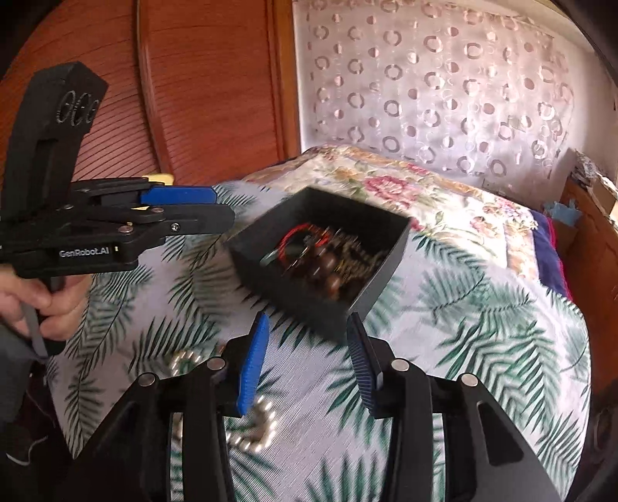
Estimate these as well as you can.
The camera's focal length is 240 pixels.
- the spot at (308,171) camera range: 107.1 cm
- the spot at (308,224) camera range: 28.4 cm
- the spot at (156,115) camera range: 61.4 cm
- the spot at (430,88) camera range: 127.6 cm
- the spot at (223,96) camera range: 82.6 cm
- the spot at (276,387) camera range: 16.2 cm
